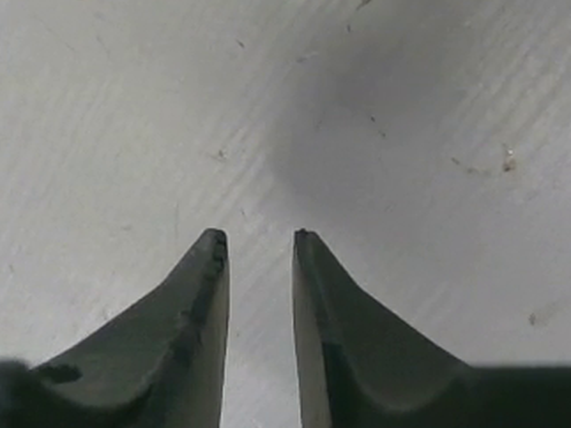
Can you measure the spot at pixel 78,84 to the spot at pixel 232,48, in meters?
about 0.043 meters
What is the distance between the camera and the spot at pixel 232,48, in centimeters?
about 17.0 centimeters
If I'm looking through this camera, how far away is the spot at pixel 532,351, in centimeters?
about 18.7 centimeters
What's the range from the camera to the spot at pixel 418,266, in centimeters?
about 18.3 centimeters
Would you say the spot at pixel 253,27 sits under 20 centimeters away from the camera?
yes
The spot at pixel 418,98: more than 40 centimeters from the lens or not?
no
